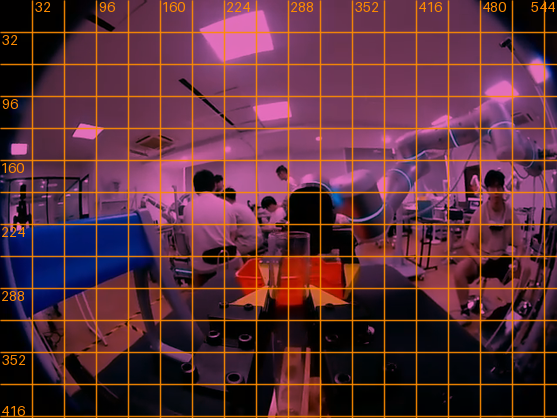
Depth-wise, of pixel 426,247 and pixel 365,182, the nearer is pixel 365,182.
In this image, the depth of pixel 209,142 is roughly 3.70m.
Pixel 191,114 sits 2.43m from the camera.
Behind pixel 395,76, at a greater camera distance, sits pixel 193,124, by 1.22m.
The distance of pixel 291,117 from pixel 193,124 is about 1.89m.
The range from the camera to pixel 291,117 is 3.18m.
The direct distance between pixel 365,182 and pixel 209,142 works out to 4.18m.
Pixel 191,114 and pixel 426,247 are 5.01m apart.
